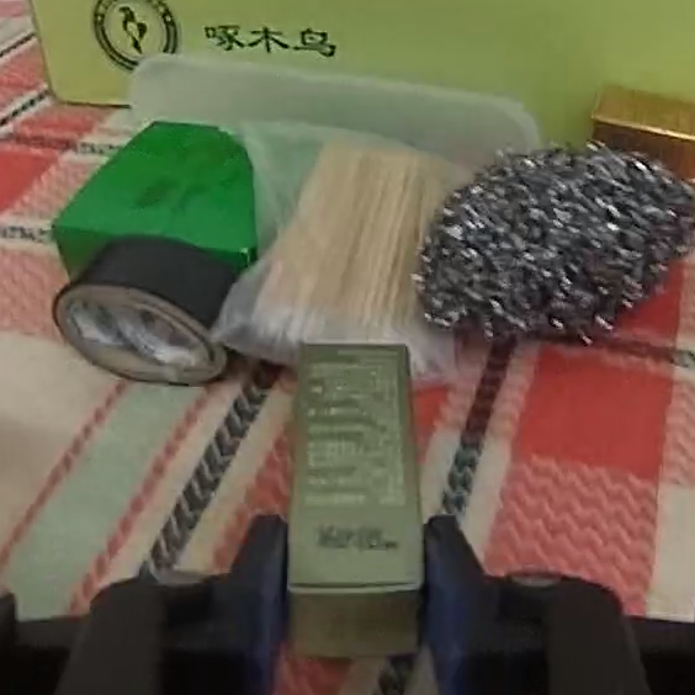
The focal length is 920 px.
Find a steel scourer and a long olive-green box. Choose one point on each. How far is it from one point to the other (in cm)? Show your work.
Steel scourer: at (563, 240), depth ≈ 20.3 cm
Long olive-green box: at (354, 481), depth ≈ 14.0 cm
Gap across the image ≈ 6.4 cm
Depth gap = 20.3 - 14.0 = 6.3 cm
Total distance = √(gap across the image² + depth gap²) = √(6.4² + 6.3²) = 9.0 cm
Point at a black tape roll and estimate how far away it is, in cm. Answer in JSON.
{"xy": [144, 321], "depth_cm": 20.6}
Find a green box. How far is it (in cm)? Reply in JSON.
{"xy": [175, 203], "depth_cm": 23.8}
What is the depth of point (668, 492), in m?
0.181
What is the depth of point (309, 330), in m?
0.199
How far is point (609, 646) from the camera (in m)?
0.082
